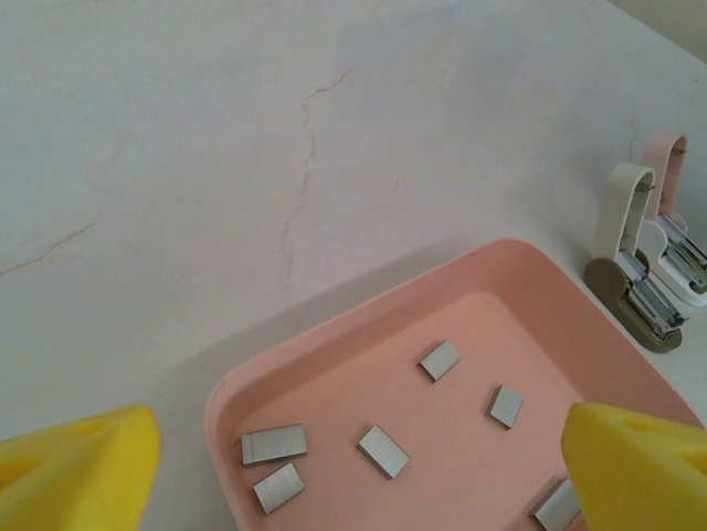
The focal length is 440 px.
Prompt: Range to the pink tray near (x=333, y=333) (centimeters)?
Response: Looks like 18.5 cm.

Prompt: Point (x=571, y=218) or point (x=526, y=435), farther from camera?
Response: Point (x=571, y=218), it's more distant.

Prompt: What's farther from the viewpoint: point (x=565, y=293) or point (x=609, y=31)?
Response: Point (x=609, y=31) is more distant.

